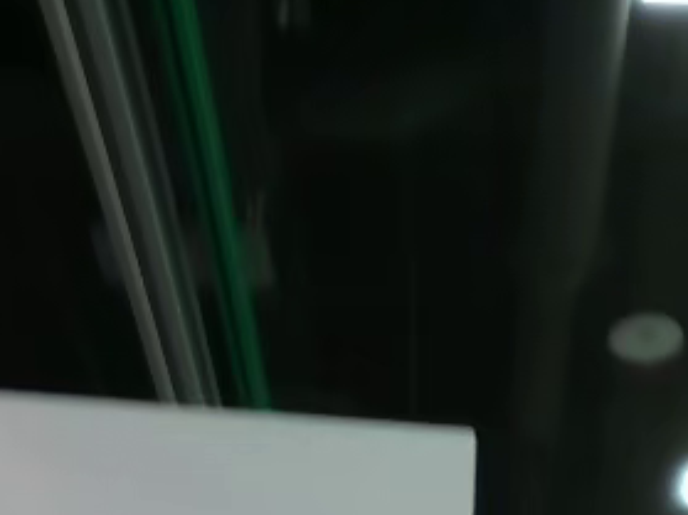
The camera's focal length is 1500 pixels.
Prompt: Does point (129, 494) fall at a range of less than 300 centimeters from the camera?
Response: Yes

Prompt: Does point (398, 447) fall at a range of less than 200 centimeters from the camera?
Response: Yes

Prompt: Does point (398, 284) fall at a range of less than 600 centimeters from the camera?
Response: Yes

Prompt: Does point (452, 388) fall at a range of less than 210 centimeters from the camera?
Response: No

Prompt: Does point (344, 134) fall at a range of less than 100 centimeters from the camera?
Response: No

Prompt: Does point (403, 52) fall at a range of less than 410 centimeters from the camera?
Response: Yes

